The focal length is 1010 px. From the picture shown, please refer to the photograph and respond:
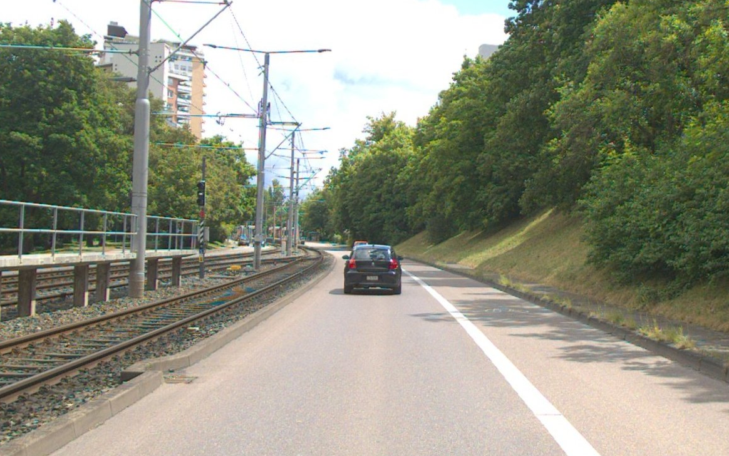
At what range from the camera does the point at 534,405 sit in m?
9.59

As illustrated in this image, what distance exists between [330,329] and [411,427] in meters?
9.22

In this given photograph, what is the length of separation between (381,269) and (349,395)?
738 inches

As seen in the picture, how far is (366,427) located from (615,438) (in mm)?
2066

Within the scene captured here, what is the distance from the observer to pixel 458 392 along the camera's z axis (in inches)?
417

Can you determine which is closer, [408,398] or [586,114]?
[408,398]

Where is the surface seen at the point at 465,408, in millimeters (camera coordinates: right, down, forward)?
(959, 1632, 9575)

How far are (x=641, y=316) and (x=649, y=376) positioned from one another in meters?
7.68

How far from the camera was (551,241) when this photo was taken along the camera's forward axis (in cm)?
4653

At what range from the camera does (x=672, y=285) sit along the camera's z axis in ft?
67.2

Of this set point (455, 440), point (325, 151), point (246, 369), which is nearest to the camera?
point (455, 440)

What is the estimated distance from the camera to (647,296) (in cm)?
2097

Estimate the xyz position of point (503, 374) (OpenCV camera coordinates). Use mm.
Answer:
(1657, 1658, 11912)

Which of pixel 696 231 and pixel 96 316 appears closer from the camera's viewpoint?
pixel 696 231

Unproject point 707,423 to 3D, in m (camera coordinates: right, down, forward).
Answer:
(2.99, 1.63, 8.64)

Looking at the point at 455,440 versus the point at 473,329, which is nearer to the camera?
the point at 455,440

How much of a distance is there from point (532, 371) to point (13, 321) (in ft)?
33.8

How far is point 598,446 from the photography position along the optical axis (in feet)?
25.2

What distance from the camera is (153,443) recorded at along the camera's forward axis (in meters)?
7.79

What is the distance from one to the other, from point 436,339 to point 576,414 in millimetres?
7098

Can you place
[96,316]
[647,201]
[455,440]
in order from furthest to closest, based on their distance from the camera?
[647,201], [96,316], [455,440]

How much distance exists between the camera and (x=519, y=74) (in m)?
51.8

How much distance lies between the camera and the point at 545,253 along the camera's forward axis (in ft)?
137
